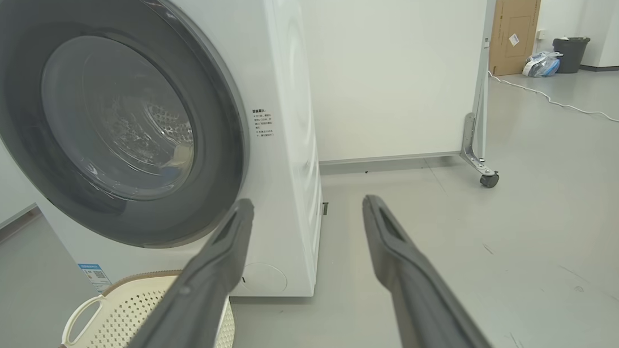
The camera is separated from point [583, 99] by 181.8 centimeters.
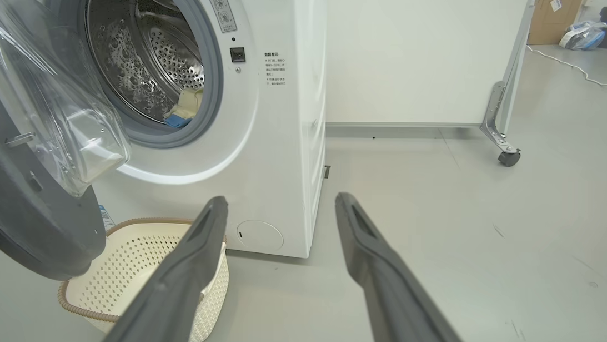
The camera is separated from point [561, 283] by 59.7 centimeters.
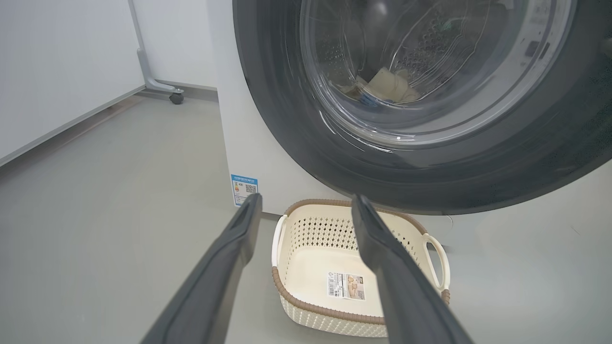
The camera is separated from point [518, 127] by 33.2 centimeters.
